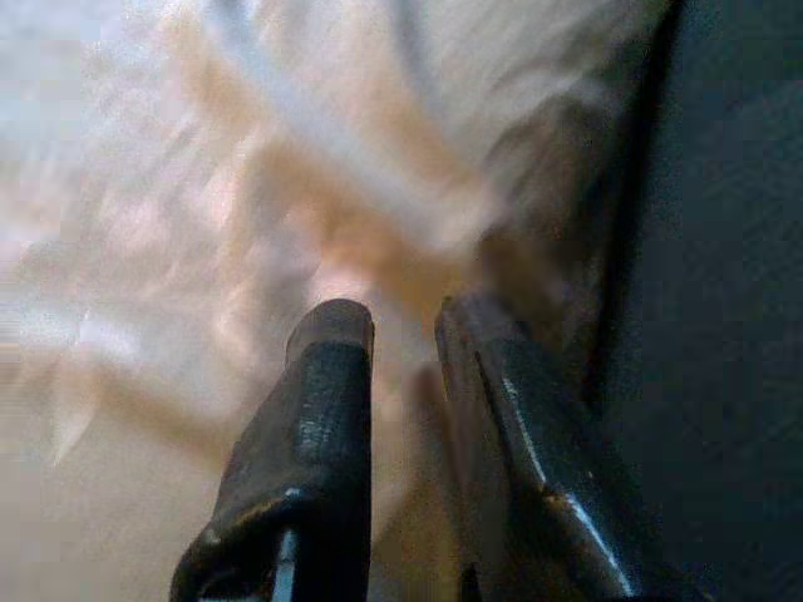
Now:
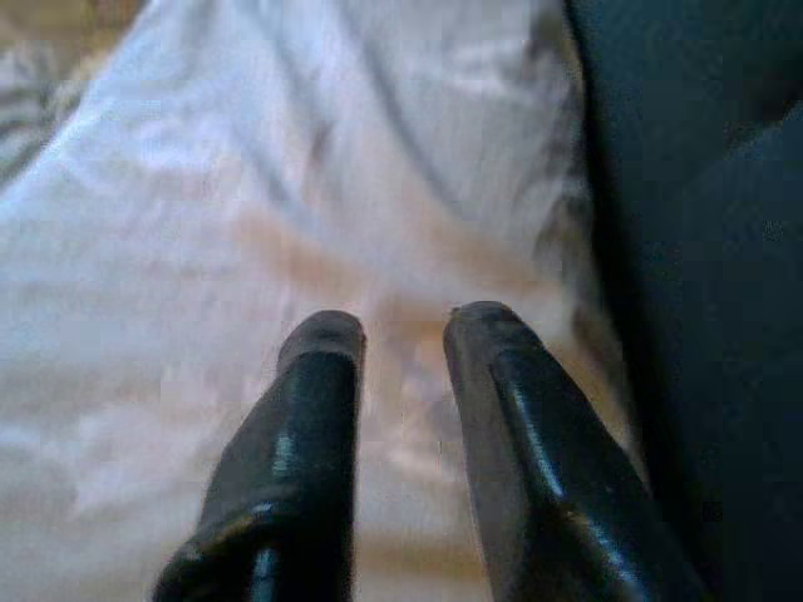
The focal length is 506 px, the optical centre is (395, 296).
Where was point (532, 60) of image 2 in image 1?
out of view
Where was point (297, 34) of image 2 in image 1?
out of view
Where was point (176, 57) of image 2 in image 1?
out of view
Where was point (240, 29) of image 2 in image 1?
out of view
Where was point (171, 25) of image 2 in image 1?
out of view
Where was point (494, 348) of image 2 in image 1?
on the gripper
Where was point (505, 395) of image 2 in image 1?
on the gripper
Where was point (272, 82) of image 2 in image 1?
out of view
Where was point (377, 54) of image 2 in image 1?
out of view
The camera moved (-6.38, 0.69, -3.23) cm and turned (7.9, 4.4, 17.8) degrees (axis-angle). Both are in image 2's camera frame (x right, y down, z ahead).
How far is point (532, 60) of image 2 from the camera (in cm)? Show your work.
Same point in image 1: out of view, so can't triangulate
Estimated depth ≈ 32.4 cm
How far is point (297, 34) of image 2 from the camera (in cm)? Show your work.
Same point in image 1: out of view, so can't triangulate
Estimated depth ≈ 31.7 cm
